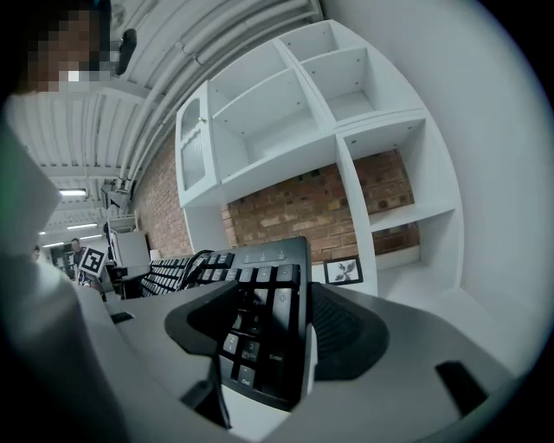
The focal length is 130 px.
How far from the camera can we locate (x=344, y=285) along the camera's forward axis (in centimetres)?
44.0

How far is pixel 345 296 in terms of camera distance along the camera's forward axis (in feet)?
0.199

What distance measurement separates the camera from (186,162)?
0.516m

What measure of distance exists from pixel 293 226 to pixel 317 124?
48.7cm

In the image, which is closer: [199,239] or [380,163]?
[380,163]

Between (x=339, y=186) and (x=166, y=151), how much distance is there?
1.858 m

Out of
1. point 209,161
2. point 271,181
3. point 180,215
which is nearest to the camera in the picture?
point 209,161

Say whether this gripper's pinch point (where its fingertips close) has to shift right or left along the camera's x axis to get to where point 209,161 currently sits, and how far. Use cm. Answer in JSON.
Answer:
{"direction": "left", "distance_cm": 24.7}

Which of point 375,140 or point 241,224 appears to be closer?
point 375,140

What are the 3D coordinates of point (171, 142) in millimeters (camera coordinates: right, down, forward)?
(-1214, -869, 1128)

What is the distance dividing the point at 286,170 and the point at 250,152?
0.986 feet

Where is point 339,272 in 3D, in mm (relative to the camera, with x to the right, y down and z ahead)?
(249, 221, 477)

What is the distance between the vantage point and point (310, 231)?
2.058ft

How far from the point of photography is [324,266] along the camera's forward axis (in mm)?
524

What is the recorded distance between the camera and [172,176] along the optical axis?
1.121 meters

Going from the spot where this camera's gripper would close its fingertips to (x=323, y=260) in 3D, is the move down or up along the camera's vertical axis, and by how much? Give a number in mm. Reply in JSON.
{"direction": "down", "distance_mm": 153}

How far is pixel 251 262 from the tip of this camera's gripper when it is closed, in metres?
0.022

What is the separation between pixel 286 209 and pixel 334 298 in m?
0.611

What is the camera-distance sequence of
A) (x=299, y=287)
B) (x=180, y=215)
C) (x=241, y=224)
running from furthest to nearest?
(x=180, y=215) → (x=241, y=224) → (x=299, y=287)

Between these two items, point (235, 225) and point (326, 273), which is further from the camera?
point (235, 225)

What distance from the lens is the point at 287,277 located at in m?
0.090

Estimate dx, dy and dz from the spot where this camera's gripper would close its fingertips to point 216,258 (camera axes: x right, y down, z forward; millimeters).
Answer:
(-54, -13, 15)

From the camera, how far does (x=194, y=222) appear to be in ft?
1.945

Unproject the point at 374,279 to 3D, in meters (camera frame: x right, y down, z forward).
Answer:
(0.235, 0.149, 0.260)

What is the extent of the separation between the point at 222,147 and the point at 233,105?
18.0 cm

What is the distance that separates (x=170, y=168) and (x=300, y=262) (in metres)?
1.696

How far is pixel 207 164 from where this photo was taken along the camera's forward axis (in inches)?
17.35
